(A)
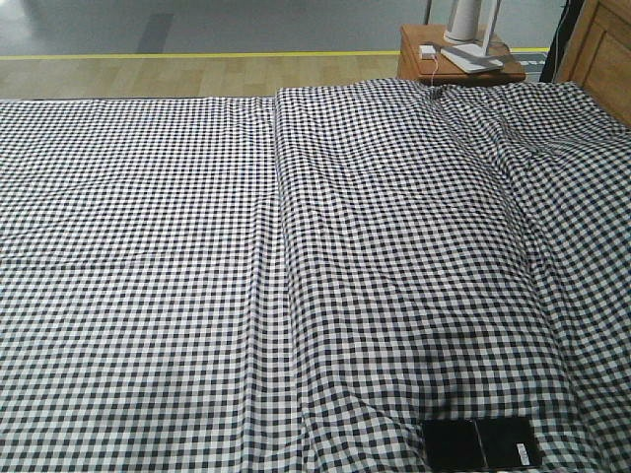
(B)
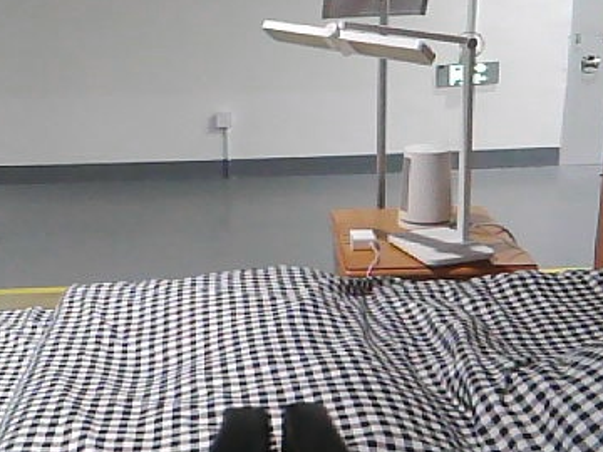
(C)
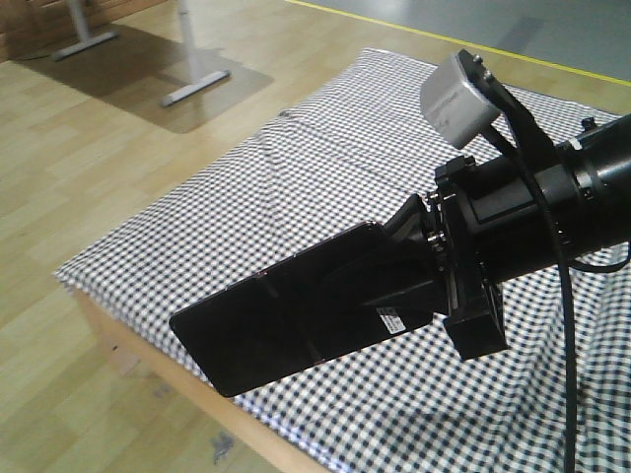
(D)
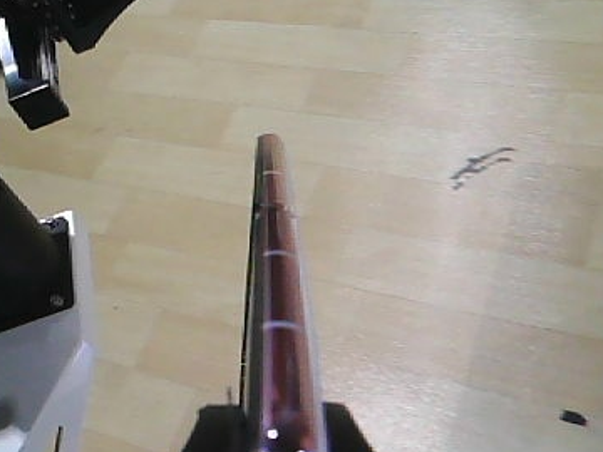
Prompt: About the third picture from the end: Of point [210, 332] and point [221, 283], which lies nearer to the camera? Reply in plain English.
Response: Weighing point [210, 332] against point [221, 283] for camera distance, the nearer is point [210, 332].

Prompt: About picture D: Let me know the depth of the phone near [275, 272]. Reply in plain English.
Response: The phone near [275, 272] sits 13.9cm from the camera.

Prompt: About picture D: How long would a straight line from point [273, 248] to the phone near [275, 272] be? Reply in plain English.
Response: Point [273, 248] and the phone near [275, 272] are 0.6cm apart.

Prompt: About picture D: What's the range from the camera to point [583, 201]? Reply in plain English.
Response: From where the picture was taken, point [583, 201] is about 143.0cm away.

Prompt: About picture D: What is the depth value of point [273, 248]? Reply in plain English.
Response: The distance between the lens and point [273, 248] is 14.4cm.

